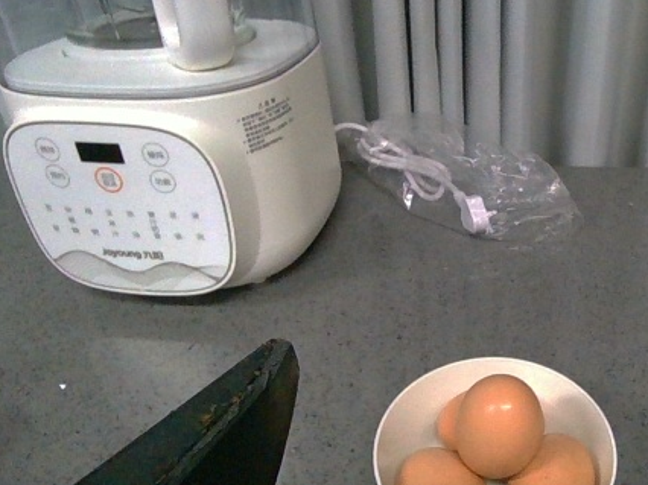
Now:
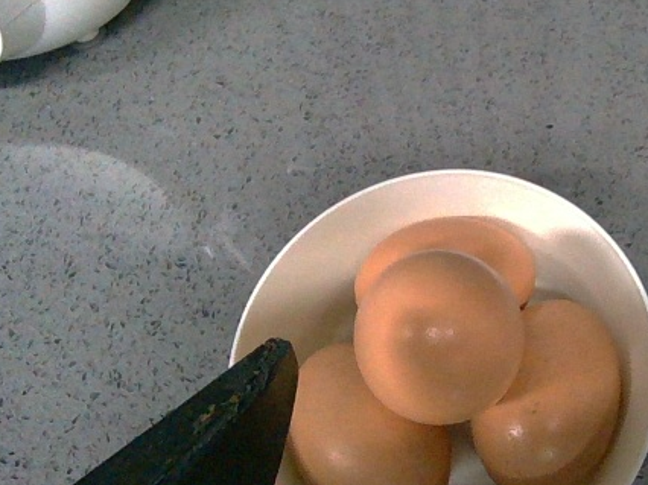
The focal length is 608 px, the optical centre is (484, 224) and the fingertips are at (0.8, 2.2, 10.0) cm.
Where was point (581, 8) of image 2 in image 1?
[573, 290]
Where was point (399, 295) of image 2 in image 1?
[480, 396]
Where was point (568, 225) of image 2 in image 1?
[565, 392]
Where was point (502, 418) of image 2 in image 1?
[527, 482]
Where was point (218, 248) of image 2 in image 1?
[339, 408]
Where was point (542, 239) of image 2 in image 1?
[549, 404]
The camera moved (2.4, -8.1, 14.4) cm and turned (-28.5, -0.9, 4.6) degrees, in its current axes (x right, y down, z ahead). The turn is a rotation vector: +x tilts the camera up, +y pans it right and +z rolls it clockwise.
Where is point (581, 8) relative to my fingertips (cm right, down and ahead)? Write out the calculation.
Match in image 1: (573, 290)
Lens distortion: small
Without the rotation = (573, 290) rotated by (28.5, 0.9, -4.6) degrees = (583, -34)
Parallax in y = -34 - 8 = -42 px
Pixels from centre = -34 - 224 = -258 px
Depth = (focal length · move down - pixels from centre · move ahead) / parallax = (608 · (-8.1) - (-258) · 14.4) / (-42) = (-4924.8 - (-3715.2)) / (-42) = -1209.6 / (-42) = 28.8 cm
Right of the camera = (x - centre x) · depth / focal length = (581 - 484) · 28.8 / 608 = 4.6 cm
Down from the camera = (y - centre y) · depth / focal length = (8 - 224) · 28.8 / 608 = -10.2 cm
From the fingertips = (right, down, depth) - fingertips = (4.6, -10.2, 28.8) - (0.8, 2.2, 10.0) = (3.8, -12.4, 18.8) cm
If I closed now, would that point be between the fingertips? no
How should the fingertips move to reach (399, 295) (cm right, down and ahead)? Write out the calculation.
Match in image 1: (480, 396)
Lens distortion: small
Without the rotation = (480, 396) rotated by (28.5, 0.9, -4.6) degrees = (491, 87)
Parallax in y = 87 - 295 = -208 px
Pixels from centre = 87 - 224 = -137 px
Depth = (focal length · move down - pixels from centre · move ahead) / parallax = (608 · (-8.1) - (-137) · 14.4) / (-208) = (-4924.8 - (-1972.8)) / (-208) = -2952 / (-208) = 14.2 cm
Right of the camera = (x - centre x) · depth / focal length = (399 - 484) · 14.2 / 608 = -2.0 cm
Down from the camera = (y - centre y) · depth / focal length = (295 - 224) · 14.2 / 608 = 1.7 cm
From the fingertips = (right, down, depth) - fingertips = (-2.0, 1.7, 14.2) - (0.8, 2.2, 10.0) = (-2.8, -0.5, 4.2) cm
If I closed now, would that point be between the fingertips? no
